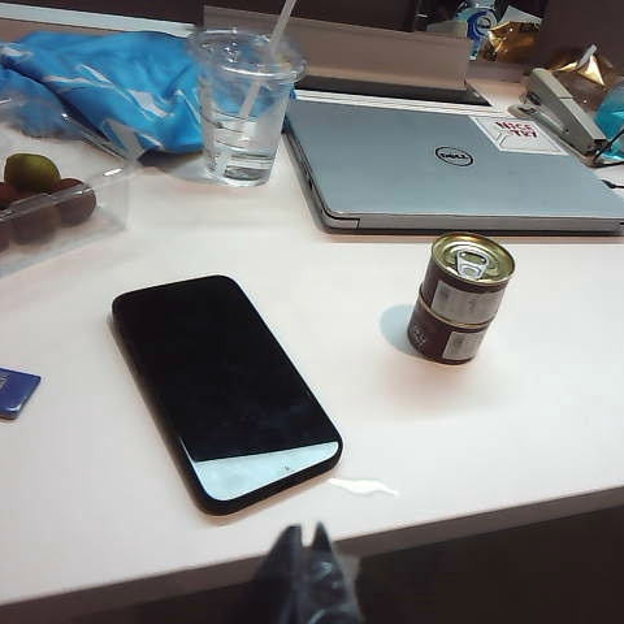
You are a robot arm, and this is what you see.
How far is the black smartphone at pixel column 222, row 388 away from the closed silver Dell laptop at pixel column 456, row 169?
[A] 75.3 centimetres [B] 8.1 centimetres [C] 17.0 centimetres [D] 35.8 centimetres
[D]
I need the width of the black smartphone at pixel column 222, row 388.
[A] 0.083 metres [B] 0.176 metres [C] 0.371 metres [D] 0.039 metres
[A]
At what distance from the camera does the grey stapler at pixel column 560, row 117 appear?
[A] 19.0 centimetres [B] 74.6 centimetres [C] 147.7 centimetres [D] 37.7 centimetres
[B]
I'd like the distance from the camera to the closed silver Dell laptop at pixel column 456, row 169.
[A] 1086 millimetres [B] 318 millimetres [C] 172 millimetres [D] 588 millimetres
[D]
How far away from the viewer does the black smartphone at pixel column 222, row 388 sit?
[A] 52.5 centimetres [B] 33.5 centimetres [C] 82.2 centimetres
[B]
